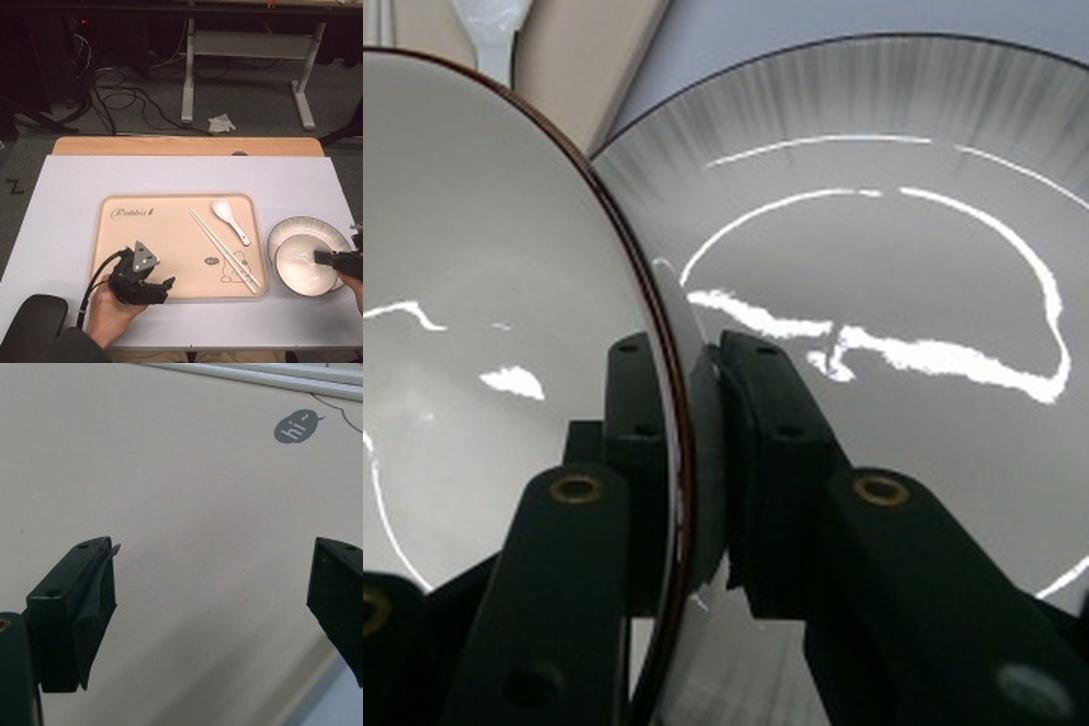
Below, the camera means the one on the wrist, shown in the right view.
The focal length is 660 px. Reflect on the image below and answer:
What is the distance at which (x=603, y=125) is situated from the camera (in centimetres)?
22.7

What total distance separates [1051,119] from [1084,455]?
0.082 meters

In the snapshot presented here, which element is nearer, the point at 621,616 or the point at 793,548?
the point at 621,616

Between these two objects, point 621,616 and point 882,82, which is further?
point 882,82

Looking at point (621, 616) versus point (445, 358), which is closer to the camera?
point (621, 616)

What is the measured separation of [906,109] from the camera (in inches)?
7.44

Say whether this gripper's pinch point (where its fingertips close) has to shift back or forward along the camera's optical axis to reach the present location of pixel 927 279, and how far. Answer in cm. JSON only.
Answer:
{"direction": "forward", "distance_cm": 7.2}

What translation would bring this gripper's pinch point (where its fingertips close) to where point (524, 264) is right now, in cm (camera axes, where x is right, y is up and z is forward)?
(-4.0, 3.2, 3.8)

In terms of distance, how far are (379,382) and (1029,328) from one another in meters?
0.170

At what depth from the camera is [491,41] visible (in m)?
0.240

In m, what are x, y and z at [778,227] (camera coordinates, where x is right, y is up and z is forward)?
(0.015, 0.040, 0.199)

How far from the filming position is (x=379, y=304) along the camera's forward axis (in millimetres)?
161

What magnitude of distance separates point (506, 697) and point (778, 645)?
127 mm

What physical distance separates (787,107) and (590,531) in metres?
0.161

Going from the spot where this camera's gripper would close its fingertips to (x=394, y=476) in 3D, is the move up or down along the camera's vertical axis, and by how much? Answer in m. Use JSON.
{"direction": "down", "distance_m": 0.024}

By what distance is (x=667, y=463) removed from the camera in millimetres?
79

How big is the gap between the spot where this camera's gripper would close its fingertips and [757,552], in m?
0.036

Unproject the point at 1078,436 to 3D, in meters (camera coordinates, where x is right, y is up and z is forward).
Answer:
(0.080, -0.017, 0.164)

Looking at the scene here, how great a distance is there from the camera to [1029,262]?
0.584 feet

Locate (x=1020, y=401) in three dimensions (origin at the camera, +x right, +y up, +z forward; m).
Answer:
(0.070, -0.009, 0.171)

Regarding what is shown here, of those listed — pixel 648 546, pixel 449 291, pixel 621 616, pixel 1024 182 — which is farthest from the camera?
pixel 1024 182

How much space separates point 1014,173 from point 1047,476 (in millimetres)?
78

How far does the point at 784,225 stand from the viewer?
0.650ft

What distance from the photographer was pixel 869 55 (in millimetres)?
185

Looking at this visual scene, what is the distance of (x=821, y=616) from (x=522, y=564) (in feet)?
0.117

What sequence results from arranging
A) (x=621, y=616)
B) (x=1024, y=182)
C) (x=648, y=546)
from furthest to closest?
1. (x=1024, y=182)
2. (x=648, y=546)
3. (x=621, y=616)

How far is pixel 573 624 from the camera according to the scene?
2.07 inches
